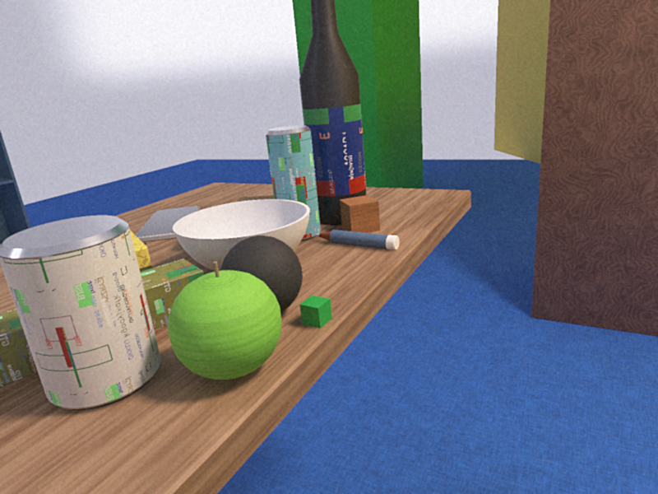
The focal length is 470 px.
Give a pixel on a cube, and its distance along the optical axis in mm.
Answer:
(360, 214), 578 mm

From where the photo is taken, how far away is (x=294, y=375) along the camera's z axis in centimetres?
32.6

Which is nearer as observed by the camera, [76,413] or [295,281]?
[76,413]

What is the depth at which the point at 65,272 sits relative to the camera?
0.269 meters

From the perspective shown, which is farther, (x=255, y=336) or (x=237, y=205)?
(x=237, y=205)

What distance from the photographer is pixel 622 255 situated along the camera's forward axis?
152.4 centimetres

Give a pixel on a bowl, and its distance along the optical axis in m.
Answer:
(239,225), 0.567 m

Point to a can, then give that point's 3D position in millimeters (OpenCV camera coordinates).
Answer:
[82, 309], at (-145, 37, 278)

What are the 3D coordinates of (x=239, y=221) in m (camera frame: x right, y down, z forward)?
(-0.107, -0.030, 0.568)

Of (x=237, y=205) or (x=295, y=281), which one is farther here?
(x=237, y=205)

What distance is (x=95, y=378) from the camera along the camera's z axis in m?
0.292

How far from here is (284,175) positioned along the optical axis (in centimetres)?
54.9

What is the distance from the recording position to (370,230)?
0.588 m

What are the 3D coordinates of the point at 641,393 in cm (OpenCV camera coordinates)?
(86.6, 40.4, 130.9)

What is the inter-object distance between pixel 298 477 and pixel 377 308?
858mm

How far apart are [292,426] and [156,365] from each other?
1.066 meters

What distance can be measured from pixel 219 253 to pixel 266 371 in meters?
0.159

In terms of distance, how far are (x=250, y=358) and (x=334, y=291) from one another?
0.153 m

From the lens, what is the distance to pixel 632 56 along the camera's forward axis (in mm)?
1339

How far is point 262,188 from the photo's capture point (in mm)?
898

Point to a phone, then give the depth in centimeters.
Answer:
[164, 224], 68.2 centimeters
